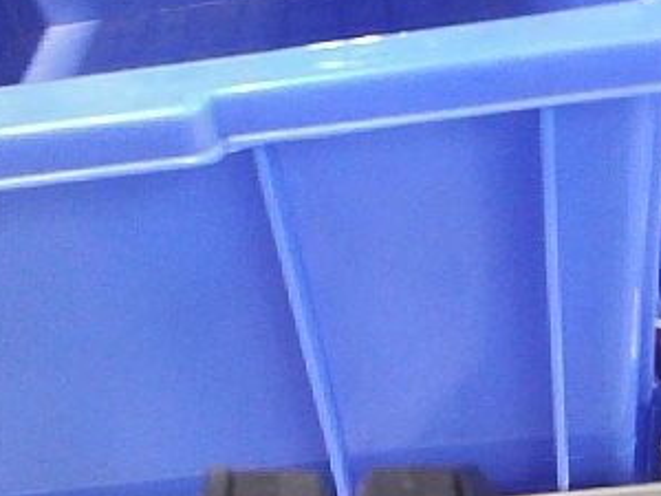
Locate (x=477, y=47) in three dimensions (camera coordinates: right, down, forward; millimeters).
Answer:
(32, -44, 237)

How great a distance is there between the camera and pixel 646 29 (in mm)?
232

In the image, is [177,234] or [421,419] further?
[421,419]

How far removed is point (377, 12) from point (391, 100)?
431mm

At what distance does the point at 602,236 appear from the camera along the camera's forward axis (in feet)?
0.90

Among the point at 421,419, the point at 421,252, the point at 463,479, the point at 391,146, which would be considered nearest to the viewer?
the point at 463,479

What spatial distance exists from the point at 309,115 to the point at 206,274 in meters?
0.06

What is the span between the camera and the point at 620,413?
0.31 m

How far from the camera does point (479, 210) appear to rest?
10.58 inches

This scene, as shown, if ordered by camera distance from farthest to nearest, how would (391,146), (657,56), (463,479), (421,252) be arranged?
(421,252) → (391,146) → (657,56) → (463,479)

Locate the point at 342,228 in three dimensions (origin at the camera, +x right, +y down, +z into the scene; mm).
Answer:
(3, -5, 271)

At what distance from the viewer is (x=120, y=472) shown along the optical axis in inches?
12.89

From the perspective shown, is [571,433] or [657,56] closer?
[657,56]

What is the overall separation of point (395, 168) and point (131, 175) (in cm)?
6.3

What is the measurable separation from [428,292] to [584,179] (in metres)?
0.05

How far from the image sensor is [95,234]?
273mm

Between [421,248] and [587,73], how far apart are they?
0.07 meters

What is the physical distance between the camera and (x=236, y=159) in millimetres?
256

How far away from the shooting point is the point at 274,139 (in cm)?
24.5

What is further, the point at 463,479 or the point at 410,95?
the point at 410,95

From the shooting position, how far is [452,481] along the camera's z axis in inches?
4.23

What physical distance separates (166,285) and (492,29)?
0.11m

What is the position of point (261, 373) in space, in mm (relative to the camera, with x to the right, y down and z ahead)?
(-19, 35, 303)
